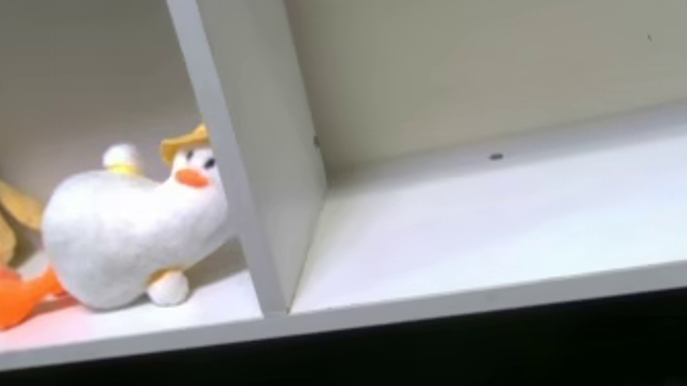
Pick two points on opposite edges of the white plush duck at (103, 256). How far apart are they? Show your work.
Real size ≈ 7.4 cm
Opposite edges: (85, 174), (115, 306)
Size in pixels = √((115 − 85)² + (306 − 174)²) = 135 px
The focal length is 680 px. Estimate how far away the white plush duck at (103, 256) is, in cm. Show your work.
Distance from the camera = focal length × real size ÷ size in pixels = 680 × 7.4 ÷ 135 = 37.3 cm
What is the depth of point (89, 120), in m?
0.477
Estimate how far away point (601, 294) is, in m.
0.286
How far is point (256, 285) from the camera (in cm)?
32.4
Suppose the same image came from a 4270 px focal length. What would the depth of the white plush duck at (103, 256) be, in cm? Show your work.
Distance from the camera = focal length × real size ÷ size in pixels = 4270 × 7.4 ÷ 135 = 234.1 cm
